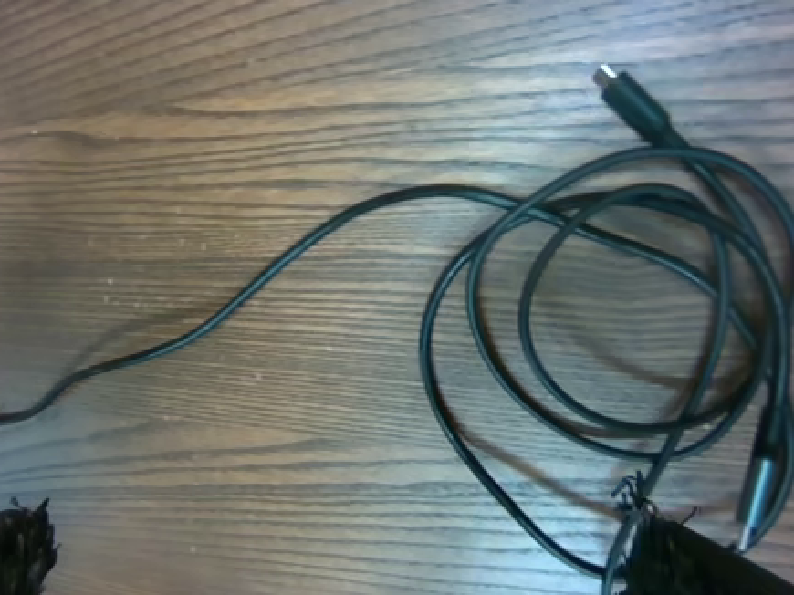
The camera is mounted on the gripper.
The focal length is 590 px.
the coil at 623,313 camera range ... 22.6 cm
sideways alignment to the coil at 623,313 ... 10.7 cm right
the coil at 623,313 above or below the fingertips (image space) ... above
